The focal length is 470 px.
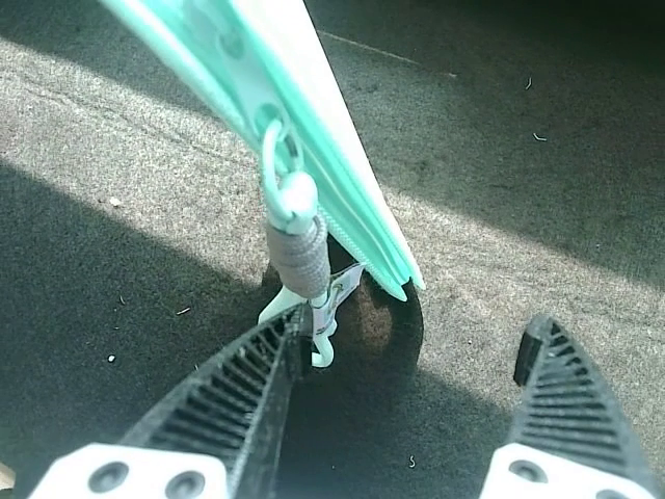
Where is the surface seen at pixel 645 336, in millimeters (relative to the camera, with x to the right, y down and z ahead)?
(171, 50, 255)

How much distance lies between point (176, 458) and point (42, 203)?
0.280 m

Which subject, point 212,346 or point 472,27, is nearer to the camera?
point 212,346

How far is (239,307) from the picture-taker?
0.269 metres

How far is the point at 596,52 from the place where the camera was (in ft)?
1.073

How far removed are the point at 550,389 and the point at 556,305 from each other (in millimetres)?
186

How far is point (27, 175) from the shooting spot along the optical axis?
30.7cm

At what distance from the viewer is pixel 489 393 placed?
24.7 centimetres

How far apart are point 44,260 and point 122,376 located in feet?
0.294

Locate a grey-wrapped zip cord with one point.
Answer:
[296,255]

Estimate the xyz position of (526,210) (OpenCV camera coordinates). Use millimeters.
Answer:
(119, -19, 284)

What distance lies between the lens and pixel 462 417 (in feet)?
0.799

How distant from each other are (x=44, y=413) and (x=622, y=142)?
0.374m

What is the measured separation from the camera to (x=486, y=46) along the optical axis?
33.3cm

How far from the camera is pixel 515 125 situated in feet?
1.008

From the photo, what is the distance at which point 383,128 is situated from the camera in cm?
30.9
